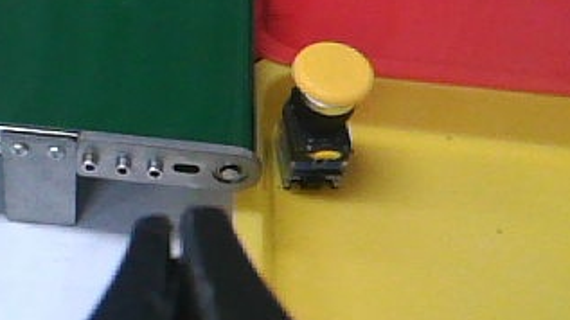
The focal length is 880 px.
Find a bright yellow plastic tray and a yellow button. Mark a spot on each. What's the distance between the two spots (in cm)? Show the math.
Bright yellow plastic tray: at (525, 272), depth ≈ 43.0 cm
Yellow button: at (333, 74), depth ≈ 40.9 cm
Offset in the image plane ≈ 13.6 cm
Depth offset = 43.0 - 40.9 = 2.1 cm
Straight-line distance = sqrt(offset in the image plane^2 + depth offset^2) = sqrt(13.6^2 + 2.1^2) = 13.8 cm
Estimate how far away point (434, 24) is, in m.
0.543
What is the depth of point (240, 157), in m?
0.385
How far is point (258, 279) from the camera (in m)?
0.092
